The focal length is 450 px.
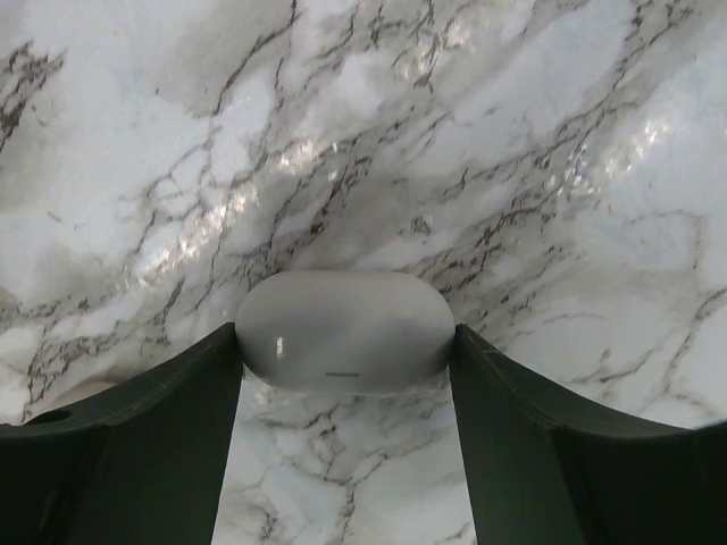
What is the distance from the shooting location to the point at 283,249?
146mm

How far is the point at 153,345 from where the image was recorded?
6.19 inches

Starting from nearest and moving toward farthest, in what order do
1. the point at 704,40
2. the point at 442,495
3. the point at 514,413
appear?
the point at 514,413 → the point at 704,40 → the point at 442,495

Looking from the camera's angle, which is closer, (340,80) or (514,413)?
(514,413)

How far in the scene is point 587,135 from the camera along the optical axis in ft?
0.437

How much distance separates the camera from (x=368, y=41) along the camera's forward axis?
0.414 feet

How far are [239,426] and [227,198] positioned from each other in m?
0.086

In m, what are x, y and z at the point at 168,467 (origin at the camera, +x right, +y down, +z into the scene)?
(-0.041, 0.039, 0.091)

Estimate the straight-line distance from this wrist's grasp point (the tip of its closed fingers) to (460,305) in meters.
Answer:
0.039

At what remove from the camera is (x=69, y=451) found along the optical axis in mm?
61

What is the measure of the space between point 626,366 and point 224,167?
153mm

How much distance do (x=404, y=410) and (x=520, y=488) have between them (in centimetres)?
8.5

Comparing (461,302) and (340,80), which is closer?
(340,80)

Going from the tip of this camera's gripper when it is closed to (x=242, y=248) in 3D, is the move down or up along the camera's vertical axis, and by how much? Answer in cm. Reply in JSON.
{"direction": "up", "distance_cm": 2.9}

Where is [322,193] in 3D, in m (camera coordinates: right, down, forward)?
(-0.014, -0.026, 0.140)

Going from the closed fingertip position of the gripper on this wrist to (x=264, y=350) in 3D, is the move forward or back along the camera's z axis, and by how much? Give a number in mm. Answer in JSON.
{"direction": "back", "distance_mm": 22}

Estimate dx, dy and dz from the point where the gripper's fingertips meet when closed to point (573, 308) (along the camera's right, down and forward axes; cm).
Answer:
(7.7, -0.8, 0.1)

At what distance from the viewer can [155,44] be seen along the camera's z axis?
12.7 cm

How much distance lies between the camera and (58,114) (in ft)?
0.438

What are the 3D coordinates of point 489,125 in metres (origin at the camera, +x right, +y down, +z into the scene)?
(0.037, -0.046, 0.133)

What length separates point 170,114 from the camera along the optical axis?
13.3cm

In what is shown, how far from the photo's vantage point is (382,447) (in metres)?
0.169

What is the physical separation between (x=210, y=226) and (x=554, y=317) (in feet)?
0.390

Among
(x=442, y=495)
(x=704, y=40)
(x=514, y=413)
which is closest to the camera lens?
(x=514, y=413)

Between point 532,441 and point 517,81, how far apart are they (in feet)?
0.335

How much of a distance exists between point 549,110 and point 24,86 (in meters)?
0.156

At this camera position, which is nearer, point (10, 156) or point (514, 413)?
point (514, 413)
